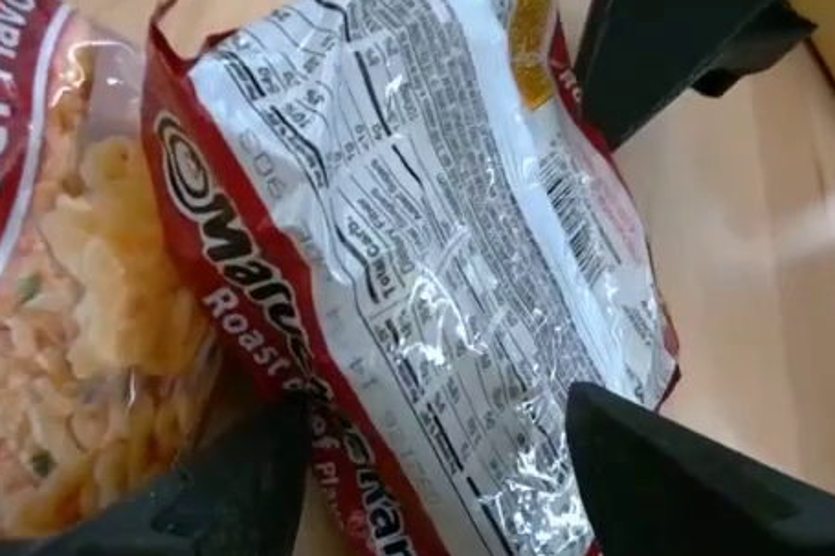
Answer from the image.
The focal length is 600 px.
fingertip distance (the packet @ <410, 250>) ... 3.6 cm
